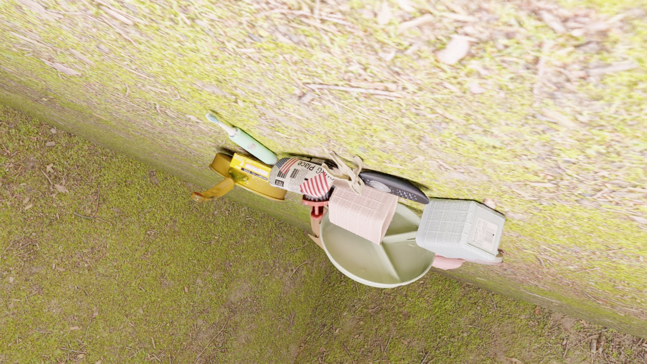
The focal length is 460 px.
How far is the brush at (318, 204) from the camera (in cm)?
93.4
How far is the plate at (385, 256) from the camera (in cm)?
90.9
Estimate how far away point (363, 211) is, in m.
0.832
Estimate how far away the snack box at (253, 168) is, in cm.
100.1
